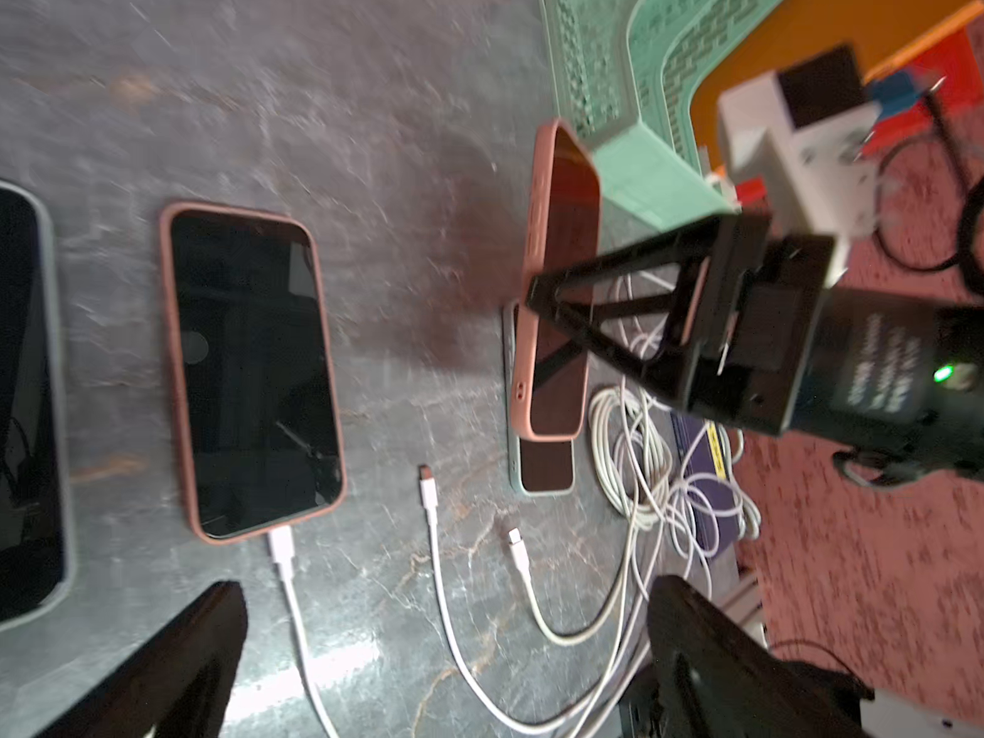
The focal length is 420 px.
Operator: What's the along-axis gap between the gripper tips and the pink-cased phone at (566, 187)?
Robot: roughly 17.8 centimeters
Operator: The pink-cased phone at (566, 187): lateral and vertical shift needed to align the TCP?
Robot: 6.4 centimeters to the right, then 6.2 centimeters up
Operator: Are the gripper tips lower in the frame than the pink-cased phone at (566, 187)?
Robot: yes
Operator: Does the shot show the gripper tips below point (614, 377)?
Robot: yes
